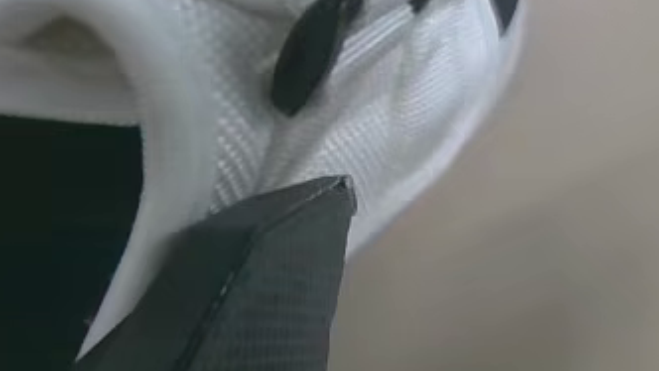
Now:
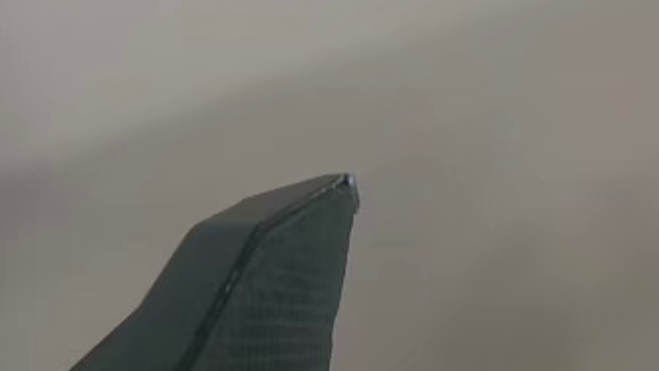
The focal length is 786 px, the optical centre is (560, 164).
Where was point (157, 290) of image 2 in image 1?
on the gripper
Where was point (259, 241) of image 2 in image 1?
on the gripper
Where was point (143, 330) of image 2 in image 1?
on the gripper
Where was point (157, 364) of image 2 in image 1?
on the gripper
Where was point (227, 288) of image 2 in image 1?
on the gripper
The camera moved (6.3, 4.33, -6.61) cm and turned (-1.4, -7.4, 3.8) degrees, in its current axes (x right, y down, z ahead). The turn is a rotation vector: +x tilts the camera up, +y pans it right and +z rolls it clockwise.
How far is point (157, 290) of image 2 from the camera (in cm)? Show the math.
Same point in image 1: it moves with the camera, so can't triangulate
Depth by eye ≈ 6.8 cm
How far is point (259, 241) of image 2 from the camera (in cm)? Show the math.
Same point in image 1: it moves with the camera, so can't triangulate
Depth by eye ≈ 7.3 cm
